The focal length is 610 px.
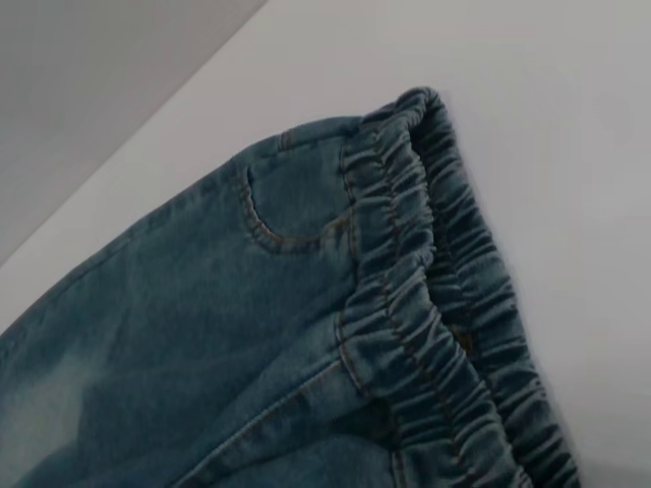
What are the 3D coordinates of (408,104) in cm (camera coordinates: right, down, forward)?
(3.6, -6.7, 29.0)

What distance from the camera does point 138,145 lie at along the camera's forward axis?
1.654 feet

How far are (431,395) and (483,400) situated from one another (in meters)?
0.019

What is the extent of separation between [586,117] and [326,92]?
162mm

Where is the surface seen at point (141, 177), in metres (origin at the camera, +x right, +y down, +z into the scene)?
(-0.148, -0.053, 0.481)

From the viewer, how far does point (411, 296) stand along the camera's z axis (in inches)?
9.34

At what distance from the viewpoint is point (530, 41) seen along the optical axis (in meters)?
0.277

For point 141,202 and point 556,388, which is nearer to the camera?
point 556,388

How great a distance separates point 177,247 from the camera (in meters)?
0.396

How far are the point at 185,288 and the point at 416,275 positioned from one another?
184mm

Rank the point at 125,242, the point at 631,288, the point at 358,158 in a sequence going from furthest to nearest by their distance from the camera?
the point at 125,242
the point at 358,158
the point at 631,288

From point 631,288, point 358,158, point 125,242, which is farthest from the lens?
point 125,242

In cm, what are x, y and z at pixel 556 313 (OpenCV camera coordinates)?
(8.1, 2.5, 22.5)

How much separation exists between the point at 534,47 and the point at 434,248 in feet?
0.339

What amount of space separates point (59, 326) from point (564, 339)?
382 millimetres

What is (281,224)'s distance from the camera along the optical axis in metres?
0.336

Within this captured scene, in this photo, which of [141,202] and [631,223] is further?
[141,202]

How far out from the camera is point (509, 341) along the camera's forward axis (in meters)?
0.229

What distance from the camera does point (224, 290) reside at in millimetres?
350

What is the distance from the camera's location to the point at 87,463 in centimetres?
36.1

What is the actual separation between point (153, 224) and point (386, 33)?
20.2cm

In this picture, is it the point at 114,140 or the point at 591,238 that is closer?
the point at 591,238

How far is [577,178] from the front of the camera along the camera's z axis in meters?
0.238
